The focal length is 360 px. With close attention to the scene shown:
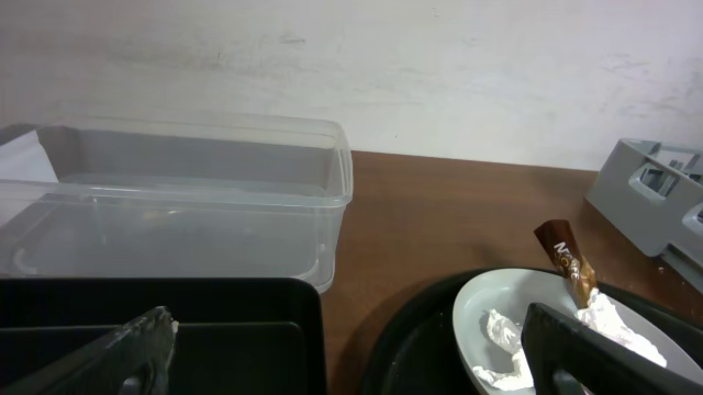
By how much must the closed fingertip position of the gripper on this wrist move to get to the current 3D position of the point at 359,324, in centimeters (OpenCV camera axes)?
(0.7, 7.5, 21.2)

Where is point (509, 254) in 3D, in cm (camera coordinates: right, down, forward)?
(18.6, 6.6, 42.2)

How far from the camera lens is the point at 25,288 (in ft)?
0.82

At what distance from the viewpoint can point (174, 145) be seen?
43.6 cm

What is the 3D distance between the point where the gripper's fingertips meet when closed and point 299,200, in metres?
0.18

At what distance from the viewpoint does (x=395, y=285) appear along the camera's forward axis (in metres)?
0.35

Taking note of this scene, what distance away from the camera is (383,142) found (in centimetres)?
62.8

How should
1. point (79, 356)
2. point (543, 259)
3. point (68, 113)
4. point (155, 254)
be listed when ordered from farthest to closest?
point (68, 113) → point (543, 259) → point (155, 254) → point (79, 356)

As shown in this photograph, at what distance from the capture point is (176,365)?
0.824 ft

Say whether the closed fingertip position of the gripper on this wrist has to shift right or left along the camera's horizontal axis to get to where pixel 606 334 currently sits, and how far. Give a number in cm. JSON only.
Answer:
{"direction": "right", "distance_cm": 18.6}

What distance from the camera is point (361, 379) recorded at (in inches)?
9.63

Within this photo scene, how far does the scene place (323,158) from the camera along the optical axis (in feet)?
1.48

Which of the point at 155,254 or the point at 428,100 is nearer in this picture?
the point at 155,254

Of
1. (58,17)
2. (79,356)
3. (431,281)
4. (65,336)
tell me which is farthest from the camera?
(58,17)

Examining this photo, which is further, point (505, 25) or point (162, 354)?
point (505, 25)

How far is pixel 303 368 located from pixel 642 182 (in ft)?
1.64

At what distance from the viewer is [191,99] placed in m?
0.57

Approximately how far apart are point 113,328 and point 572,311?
0.39 metres

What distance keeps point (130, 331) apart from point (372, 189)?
45.1cm

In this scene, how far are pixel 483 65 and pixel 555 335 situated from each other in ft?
1.88

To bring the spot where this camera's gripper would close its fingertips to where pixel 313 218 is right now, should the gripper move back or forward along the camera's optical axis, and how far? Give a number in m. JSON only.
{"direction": "forward", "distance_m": 0.191}

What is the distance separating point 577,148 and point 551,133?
0.07 metres

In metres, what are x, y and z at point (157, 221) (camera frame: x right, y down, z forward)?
(-0.153, 0.018, 0.279)

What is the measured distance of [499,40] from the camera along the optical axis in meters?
0.56

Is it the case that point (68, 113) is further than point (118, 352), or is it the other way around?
point (68, 113)

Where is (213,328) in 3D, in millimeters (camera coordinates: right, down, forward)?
(-110, 103, 281)

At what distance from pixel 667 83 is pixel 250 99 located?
27.94 inches
